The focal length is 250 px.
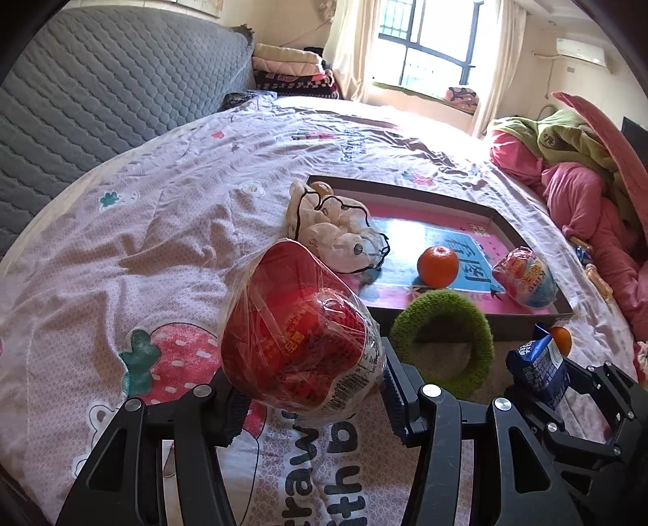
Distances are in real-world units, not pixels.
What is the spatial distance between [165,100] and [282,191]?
29.14 inches

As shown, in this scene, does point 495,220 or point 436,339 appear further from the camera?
point 495,220

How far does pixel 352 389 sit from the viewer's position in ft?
0.246

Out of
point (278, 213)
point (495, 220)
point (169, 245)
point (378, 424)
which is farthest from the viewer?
point (495, 220)

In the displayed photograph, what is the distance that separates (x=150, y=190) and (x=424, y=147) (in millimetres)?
669

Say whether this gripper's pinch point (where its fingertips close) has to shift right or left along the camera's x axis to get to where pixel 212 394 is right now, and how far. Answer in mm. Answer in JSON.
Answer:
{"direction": "left", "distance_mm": 36}

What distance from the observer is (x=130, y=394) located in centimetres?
12.0

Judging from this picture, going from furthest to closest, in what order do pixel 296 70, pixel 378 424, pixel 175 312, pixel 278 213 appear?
pixel 296 70
pixel 278 213
pixel 175 312
pixel 378 424

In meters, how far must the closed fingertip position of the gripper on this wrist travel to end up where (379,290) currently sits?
0.097

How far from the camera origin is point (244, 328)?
6.7cm

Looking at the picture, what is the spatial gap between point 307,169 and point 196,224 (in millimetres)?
222

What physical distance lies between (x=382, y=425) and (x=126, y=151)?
789 millimetres

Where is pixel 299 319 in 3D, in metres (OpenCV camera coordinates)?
(-0.005, 0.011, 0.065)

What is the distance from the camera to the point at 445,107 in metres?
2.119

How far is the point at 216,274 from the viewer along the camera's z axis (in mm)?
213

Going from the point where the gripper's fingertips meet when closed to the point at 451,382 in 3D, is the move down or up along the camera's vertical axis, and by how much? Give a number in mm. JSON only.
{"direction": "down", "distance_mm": 35}

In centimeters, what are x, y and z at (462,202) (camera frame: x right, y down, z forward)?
(21.8, -11.5, 32.6)

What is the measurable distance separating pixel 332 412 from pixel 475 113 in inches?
131.02

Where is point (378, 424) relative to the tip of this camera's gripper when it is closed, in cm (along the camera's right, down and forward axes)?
(3.6, 5.6, 0.2)

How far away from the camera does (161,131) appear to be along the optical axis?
0.607 metres

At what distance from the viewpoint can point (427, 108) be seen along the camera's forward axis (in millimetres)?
2169

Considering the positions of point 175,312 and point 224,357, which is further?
point 175,312

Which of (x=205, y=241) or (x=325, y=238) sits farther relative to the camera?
(x=205, y=241)

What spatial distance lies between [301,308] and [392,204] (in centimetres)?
30.9

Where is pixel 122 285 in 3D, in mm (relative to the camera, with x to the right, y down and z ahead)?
(-173, 7, 170)

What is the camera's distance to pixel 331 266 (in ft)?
0.653

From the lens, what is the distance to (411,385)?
0.081 meters
